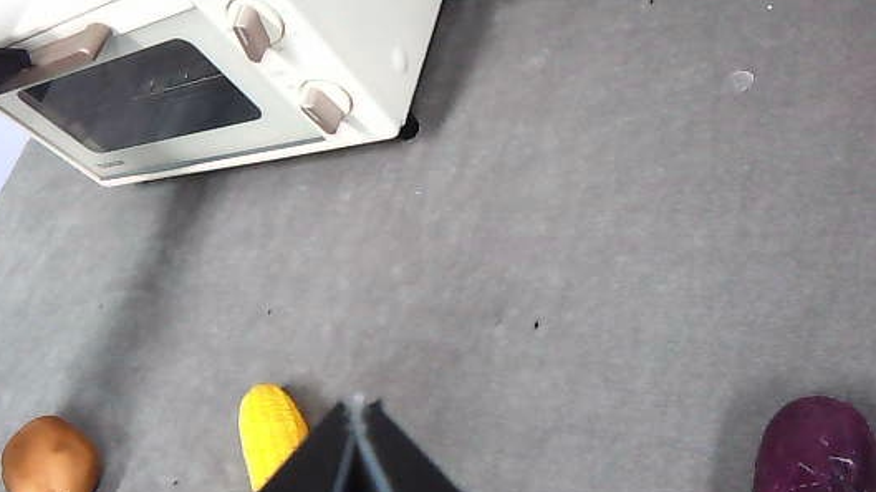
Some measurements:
[request] Which direction word would mislead someone about where the yellow corn cob near 274,429 is relative to the dark purple vegetable near 818,458, left or right?
[reply] right
[request] Someone who gets it right says the dark purple vegetable near 818,458 is on which side of the gripper in the camera view, right or left?
[reply] right
[request] Assuming they are the same real size, which would fill less of this camera's frame, the dark purple vegetable near 818,458 or the yellow corn cob near 274,429?
[reply] the yellow corn cob
[request] Taking leftward in the camera view as positive, is the sideways position of the yellow corn cob near 274,429 minus that of the gripper negative or positive?
[reply] positive
